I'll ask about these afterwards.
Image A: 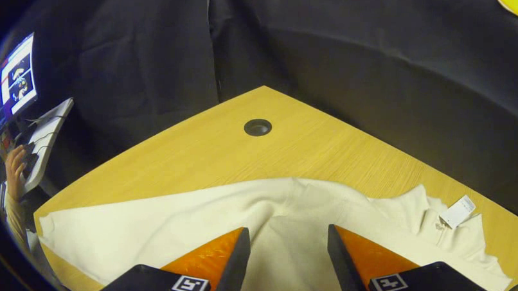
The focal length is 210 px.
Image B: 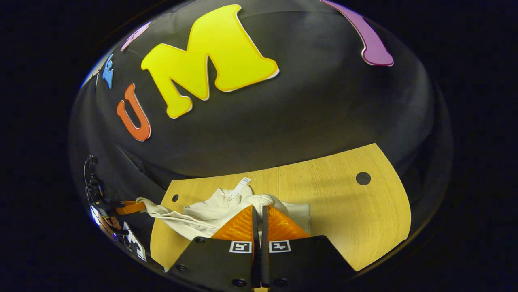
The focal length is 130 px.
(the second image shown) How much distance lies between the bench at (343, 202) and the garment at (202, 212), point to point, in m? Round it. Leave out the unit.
0.50
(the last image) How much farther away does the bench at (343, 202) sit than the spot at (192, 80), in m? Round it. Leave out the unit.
0.04
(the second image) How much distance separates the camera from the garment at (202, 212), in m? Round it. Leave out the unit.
0.42
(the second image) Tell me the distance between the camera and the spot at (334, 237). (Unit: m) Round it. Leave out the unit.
0.22
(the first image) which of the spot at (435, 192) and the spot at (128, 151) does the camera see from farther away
spot at (128, 151)
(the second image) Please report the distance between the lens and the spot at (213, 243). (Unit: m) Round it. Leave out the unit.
0.06
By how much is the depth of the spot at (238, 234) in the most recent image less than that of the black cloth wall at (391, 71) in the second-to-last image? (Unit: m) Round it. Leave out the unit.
0.19
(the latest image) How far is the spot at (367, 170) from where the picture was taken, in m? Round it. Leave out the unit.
0.32
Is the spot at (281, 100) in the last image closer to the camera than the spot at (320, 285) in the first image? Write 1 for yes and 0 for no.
0
